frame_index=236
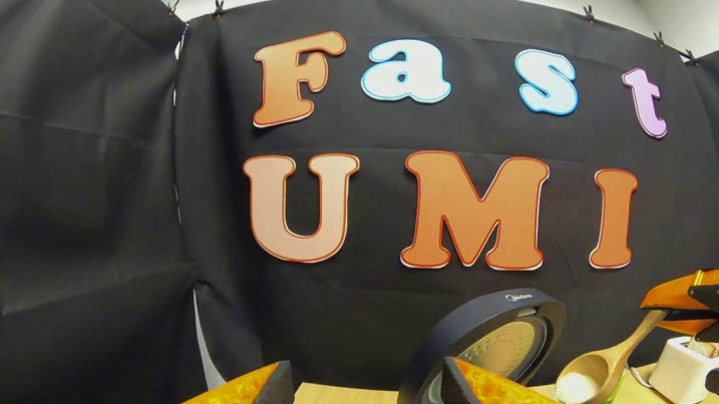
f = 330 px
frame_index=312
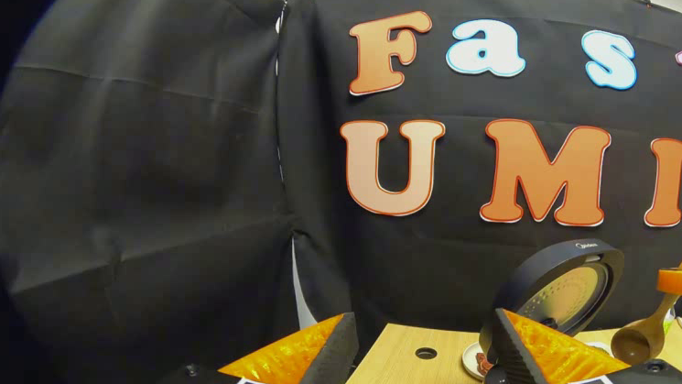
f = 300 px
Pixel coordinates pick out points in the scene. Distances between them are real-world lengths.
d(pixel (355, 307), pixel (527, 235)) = 71 cm
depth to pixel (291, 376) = 9 cm
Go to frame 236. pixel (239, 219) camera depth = 94 cm
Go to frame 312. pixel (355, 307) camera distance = 107 cm
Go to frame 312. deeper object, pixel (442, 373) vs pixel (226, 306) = Pixel (226, 306)
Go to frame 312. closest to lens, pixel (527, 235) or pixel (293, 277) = Pixel (527, 235)
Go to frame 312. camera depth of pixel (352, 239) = 103 cm
